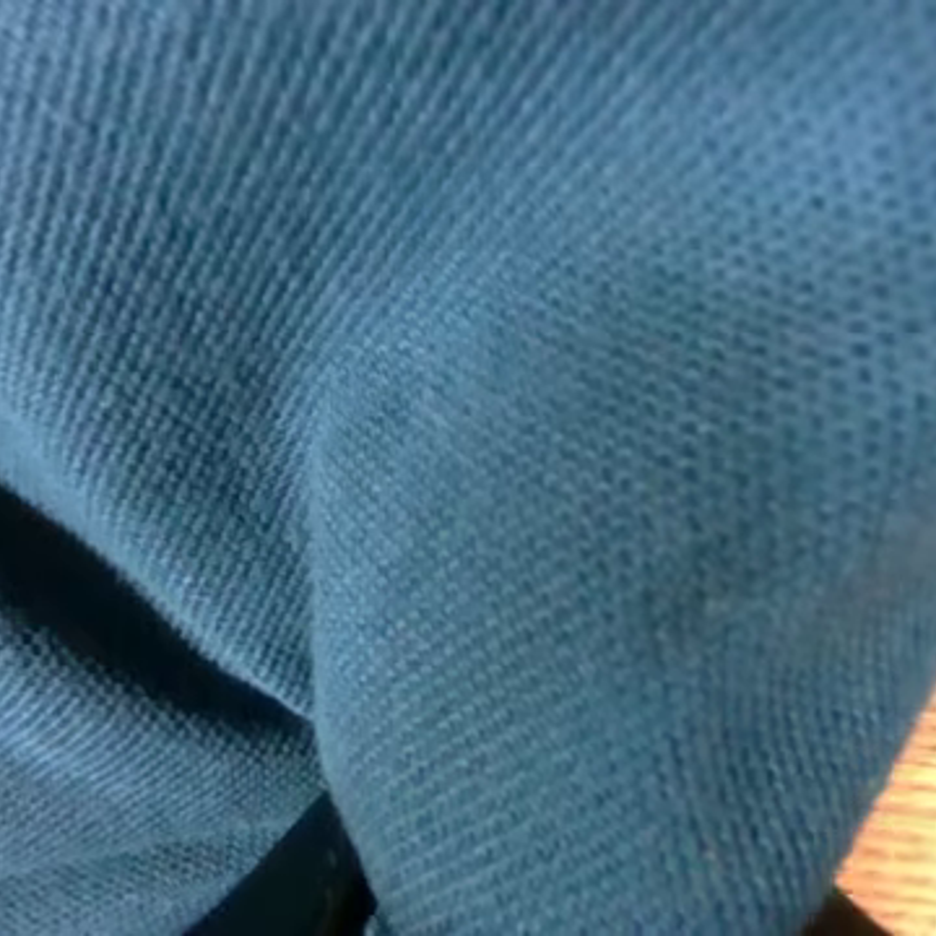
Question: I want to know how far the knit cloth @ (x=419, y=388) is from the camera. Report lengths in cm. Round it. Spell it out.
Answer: Eight centimetres

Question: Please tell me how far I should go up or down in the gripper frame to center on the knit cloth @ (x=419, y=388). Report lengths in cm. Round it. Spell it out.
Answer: Up four centimetres

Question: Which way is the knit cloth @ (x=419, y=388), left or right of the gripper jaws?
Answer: Left

